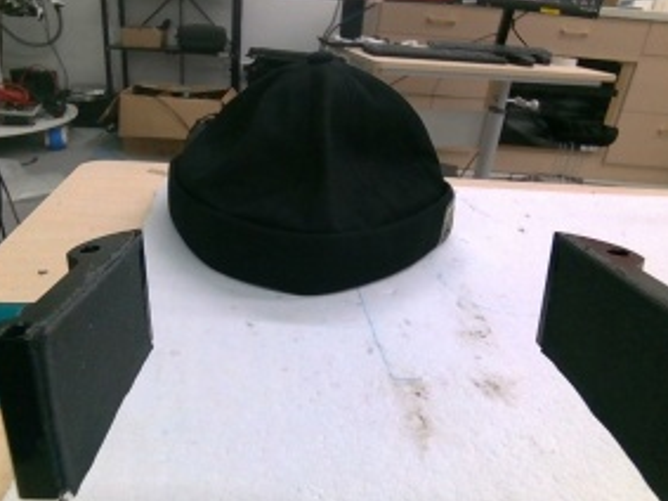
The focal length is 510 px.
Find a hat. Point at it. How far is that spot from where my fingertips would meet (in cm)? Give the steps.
Where the fingertips would meet: pixel (339, 270), depth ≈ 11.4 cm
Hat: pixel (310, 176), depth ≈ 28.4 cm
Forward = object depth - fingertip depth = 28.4 - 11.4 = 17.0 cm
Right of the fingertips ≈ -0.1 cm
Down from the fingertips ≈ -4.1 cm
Total distance = √(forward² + right² + down²) = √(17.0² + (-0.1)² + (-4.1)²) = 17.5 cm
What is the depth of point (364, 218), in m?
0.287
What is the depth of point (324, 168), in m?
0.283
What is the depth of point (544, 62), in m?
1.680
